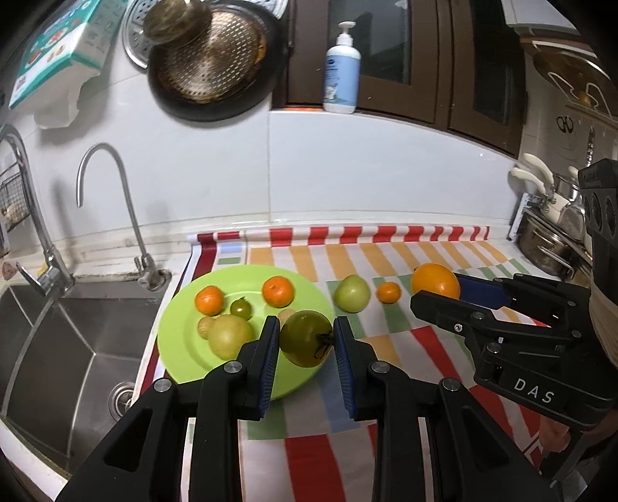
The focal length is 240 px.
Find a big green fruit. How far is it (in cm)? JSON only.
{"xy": [352, 295], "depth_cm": 29.3}
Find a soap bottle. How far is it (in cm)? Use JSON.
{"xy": [342, 72], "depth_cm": 30.1}
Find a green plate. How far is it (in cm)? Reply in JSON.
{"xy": [187, 358], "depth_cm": 22.7}
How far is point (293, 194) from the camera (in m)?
0.417
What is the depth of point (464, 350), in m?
0.253
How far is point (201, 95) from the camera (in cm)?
25.6
